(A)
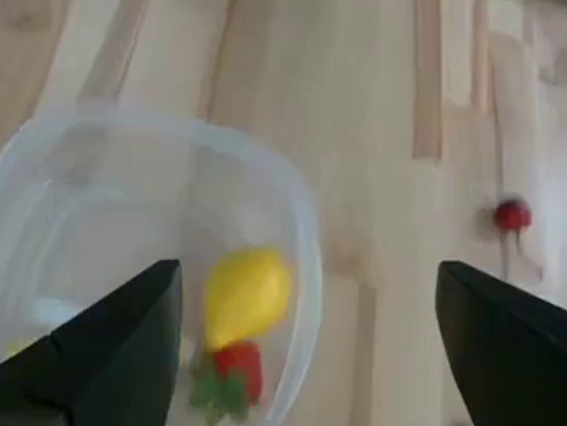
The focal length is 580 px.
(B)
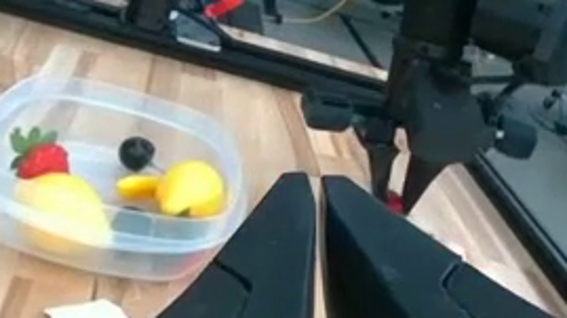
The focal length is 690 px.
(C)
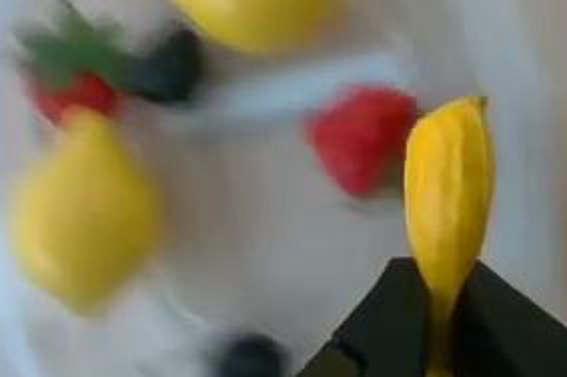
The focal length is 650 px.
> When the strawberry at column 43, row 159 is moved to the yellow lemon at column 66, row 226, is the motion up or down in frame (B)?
down
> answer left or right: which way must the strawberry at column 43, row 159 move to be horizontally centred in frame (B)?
right
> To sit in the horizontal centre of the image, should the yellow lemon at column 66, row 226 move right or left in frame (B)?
right
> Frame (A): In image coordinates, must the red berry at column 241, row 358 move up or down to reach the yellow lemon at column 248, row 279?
up
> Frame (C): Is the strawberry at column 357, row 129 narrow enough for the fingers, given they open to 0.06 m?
yes
